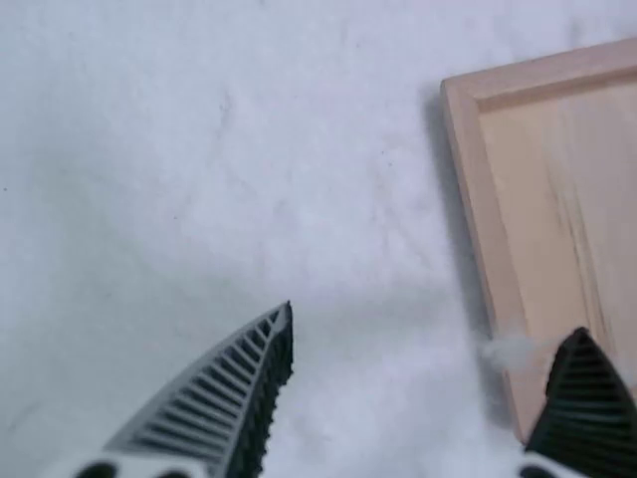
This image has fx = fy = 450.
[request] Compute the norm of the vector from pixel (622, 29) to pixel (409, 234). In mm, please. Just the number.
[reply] 95
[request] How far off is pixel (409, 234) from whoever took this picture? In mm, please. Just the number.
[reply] 149
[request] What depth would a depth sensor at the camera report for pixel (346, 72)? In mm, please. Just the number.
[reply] 155
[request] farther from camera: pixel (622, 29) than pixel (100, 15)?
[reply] No
